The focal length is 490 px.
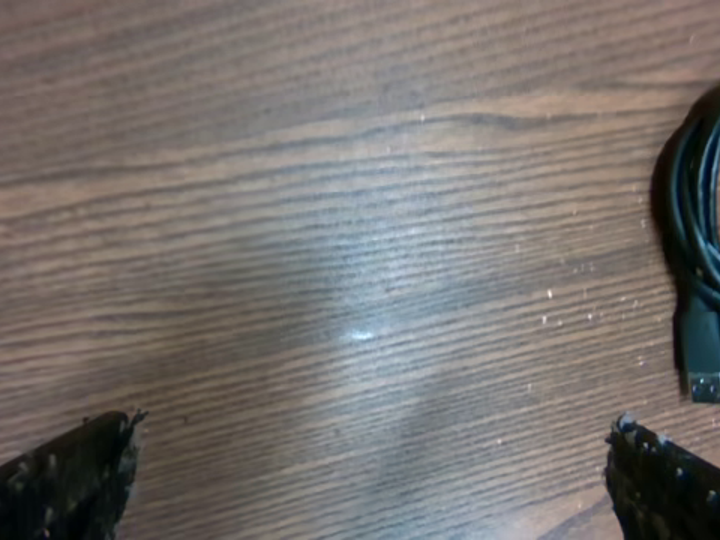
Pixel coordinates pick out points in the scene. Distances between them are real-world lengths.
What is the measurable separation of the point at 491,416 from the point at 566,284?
0.062 meters

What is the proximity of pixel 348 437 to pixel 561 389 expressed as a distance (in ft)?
0.285

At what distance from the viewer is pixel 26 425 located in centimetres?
16.9

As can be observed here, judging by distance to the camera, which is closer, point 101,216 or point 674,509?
point 674,509

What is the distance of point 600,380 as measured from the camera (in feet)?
0.637

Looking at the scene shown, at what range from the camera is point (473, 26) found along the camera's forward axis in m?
0.203

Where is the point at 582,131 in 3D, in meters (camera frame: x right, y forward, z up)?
(0.095, 0.204, 0.059)

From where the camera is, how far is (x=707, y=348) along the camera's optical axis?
190 mm

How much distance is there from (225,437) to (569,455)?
133mm

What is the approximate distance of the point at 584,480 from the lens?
190mm

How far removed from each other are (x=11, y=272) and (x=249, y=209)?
8.5 centimetres

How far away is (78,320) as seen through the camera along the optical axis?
174 mm

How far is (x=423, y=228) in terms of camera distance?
19.2 centimetres

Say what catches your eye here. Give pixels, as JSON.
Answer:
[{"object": "cables", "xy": [684, 210]}]

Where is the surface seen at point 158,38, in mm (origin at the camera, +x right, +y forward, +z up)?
(-77, 187, 88)

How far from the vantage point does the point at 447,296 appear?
190mm

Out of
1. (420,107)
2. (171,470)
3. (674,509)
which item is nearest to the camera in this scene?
(674,509)
